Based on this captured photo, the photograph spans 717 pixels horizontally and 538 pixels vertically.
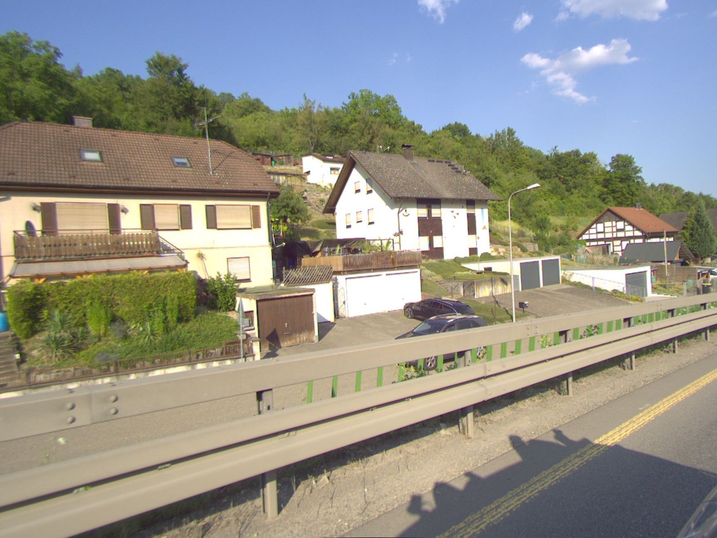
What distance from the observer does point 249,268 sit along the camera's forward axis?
2461cm

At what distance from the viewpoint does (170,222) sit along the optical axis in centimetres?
2245

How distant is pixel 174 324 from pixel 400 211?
24.0 metres

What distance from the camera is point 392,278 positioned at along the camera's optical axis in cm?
2865

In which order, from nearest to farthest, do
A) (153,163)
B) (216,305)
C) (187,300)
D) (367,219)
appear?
(187,300), (216,305), (153,163), (367,219)

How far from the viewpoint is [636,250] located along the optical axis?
54155 mm

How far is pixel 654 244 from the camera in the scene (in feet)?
174

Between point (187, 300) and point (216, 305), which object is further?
point (216, 305)

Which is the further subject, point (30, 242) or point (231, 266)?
point (231, 266)

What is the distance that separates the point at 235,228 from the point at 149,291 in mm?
6923

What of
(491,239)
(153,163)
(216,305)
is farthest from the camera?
(491,239)

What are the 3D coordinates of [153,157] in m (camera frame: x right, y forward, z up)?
(-10.81, 23.85, 5.65)

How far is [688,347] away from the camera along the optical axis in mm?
8011

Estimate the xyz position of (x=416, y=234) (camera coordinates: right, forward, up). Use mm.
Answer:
(5152, 39389, 2955)

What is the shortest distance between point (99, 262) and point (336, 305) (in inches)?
510

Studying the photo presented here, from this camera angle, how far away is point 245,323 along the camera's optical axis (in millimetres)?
19227

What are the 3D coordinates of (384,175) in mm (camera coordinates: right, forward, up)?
(2326, 39331, 7975)

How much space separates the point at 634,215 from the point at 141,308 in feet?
213

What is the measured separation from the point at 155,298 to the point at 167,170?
26.4 ft

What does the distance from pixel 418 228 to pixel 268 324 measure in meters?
22.6

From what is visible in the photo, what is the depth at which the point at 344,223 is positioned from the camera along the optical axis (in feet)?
149

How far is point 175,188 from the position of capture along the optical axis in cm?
2198

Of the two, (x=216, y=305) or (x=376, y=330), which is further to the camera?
(x=376, y=330)
